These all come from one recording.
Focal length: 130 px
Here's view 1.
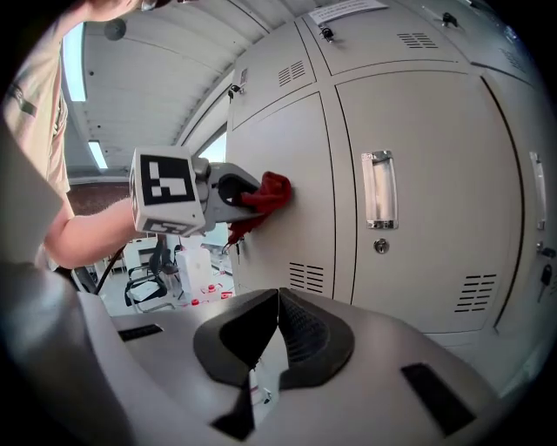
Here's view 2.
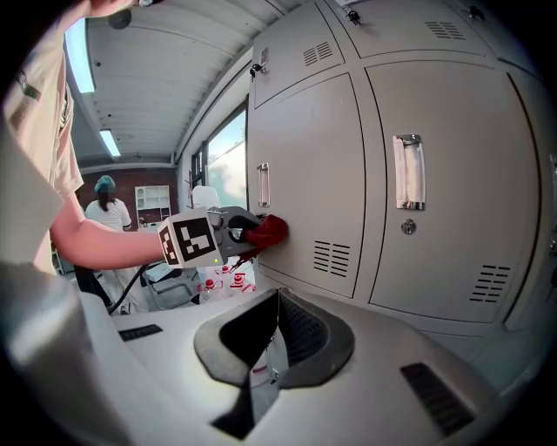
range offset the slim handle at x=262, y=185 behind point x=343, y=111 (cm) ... 15.1
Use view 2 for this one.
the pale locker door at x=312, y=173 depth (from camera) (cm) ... 23.1
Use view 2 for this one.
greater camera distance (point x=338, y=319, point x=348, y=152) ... point x=348, y=152
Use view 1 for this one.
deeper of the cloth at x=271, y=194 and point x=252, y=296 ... cloth at x=271, y=194
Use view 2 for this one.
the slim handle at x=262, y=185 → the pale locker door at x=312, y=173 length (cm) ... 13.9
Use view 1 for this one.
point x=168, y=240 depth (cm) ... 308.1
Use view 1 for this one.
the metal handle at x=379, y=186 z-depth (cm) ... 15.0
